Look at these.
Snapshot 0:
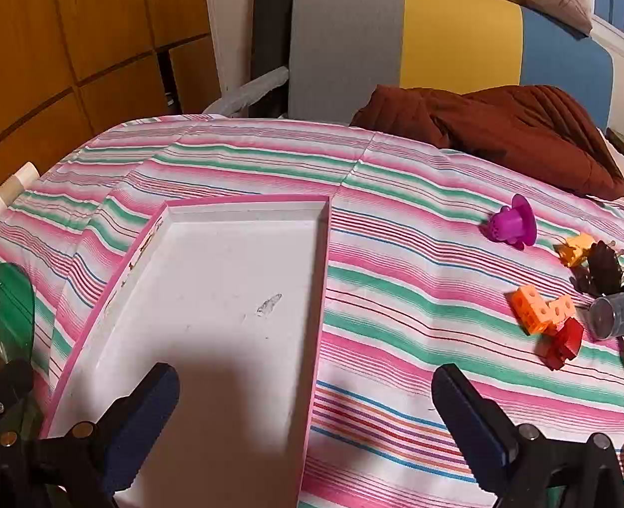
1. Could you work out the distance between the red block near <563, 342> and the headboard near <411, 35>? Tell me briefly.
Looks like 36.4 inches.
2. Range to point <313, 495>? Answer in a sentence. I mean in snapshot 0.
I'd say 5.4 inches.
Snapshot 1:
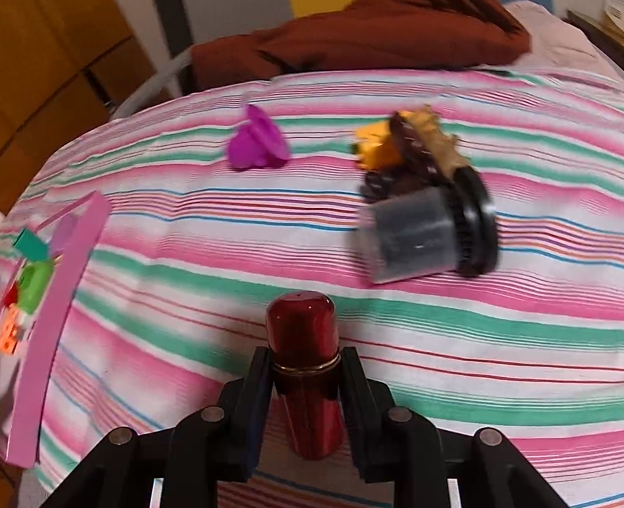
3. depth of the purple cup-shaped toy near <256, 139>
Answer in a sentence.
It's 8.8 inches away.
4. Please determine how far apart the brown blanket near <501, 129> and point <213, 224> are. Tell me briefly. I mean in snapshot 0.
Around 17.9 inches, point to point.
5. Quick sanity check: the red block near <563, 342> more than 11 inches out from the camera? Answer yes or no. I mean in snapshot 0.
No
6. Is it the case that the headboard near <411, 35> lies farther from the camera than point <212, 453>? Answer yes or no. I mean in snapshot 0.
Yes
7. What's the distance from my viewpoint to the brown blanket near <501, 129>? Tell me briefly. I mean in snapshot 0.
Looks like 15.7 inches.
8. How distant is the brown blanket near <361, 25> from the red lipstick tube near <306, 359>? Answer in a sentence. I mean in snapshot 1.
It comes to 15.1 inches.
